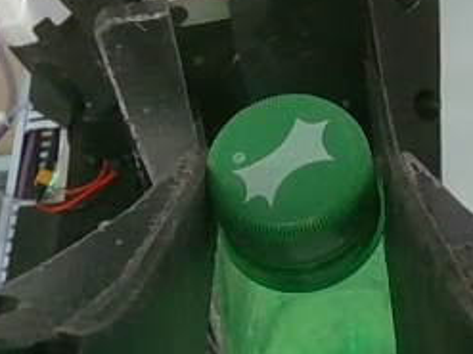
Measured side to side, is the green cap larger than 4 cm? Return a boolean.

False

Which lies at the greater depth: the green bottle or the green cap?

green bottle

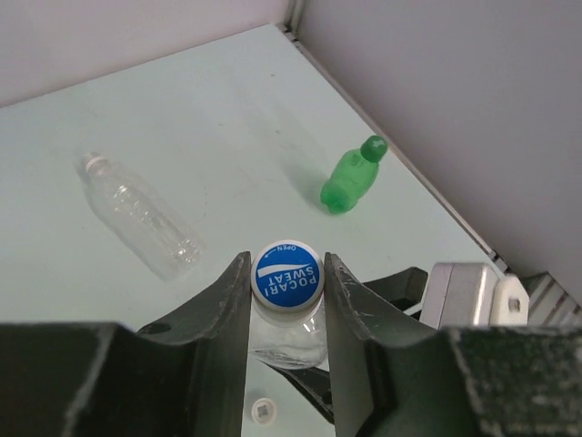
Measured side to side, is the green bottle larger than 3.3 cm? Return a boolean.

True

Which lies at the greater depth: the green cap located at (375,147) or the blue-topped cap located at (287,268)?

green cap

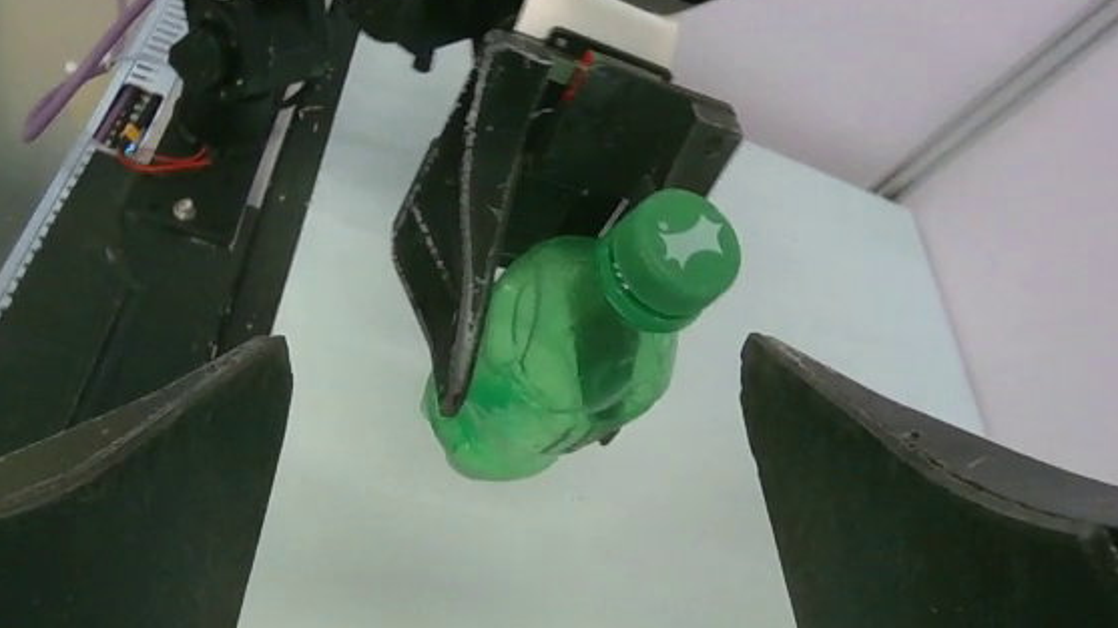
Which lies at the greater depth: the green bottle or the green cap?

green bottle

